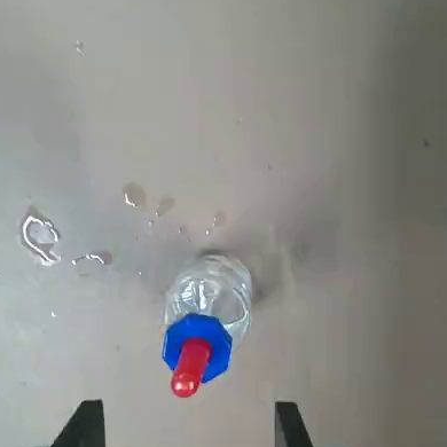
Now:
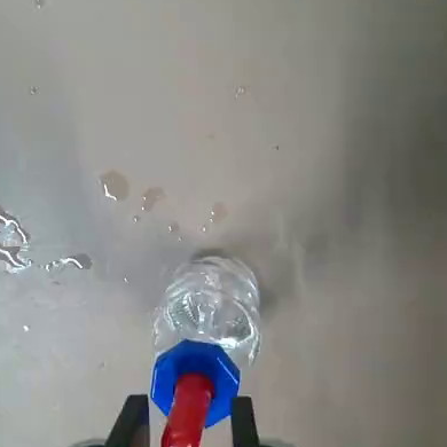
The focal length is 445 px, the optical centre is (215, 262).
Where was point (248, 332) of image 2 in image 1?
[241, 315]
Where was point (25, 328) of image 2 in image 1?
[52, 314]
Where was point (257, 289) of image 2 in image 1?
[250, 283]
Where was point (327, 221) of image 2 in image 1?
[311, 227]
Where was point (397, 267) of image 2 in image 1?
[371, 268]
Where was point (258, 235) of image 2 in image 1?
[253, 238]
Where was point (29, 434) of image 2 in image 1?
[52, 409]
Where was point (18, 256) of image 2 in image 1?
[51, 251]
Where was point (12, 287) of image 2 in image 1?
[44, 278]
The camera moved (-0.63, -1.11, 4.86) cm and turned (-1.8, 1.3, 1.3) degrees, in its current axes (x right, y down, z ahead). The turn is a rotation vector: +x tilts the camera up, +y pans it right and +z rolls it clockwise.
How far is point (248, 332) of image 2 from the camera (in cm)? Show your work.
In image 1: (241, 315)
Lens distortion: small
Corrected for the turn = (241, 315) rotated by (1.8, -1.3, -1.3) degrees = (232, 300)
Disparity in y = 300 - 332 = -32 px
Pixels from centre = 300 - 262 = 38 px
Depth = (focal length * move down - pixels from centre * move ahead) / disparity = (445 * (-1.11) - 38 * 4.86) / (-32) = (-493.95 - 184.68) / (-32) = -678.63 / (-32) = 21.2 cm
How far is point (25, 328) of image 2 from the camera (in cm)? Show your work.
In image 1: (52, 314)
Lens distortion: small
Corrected for the turn = (52, 314) rotated by (1.8, -1.3, -1.3) degrees = (42, 304)
Disparity in y = 304 - 328 = -24 px
Pixels from centre = 304 - 262 = 42 px
Depth = (focal length * move down - pixels from centre * move ahead) / disparity = (445 * (-1.11) - 42 * 4.86) / (-24) = (-493.95 - 204.12) / (-24) = -698.07 / (-24) = 29.1 cm
